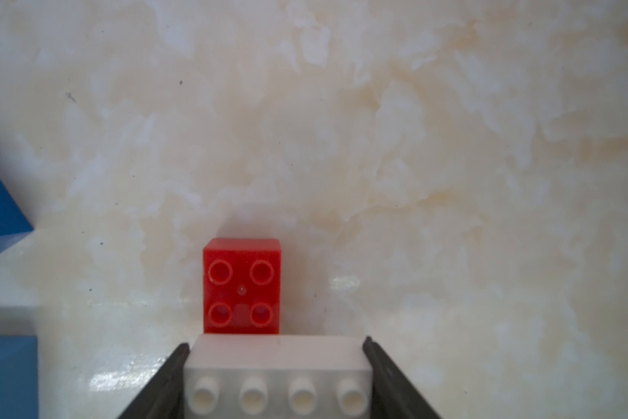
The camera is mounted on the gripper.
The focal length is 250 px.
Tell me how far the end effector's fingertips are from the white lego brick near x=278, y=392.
My estimate: 0.022 metres.
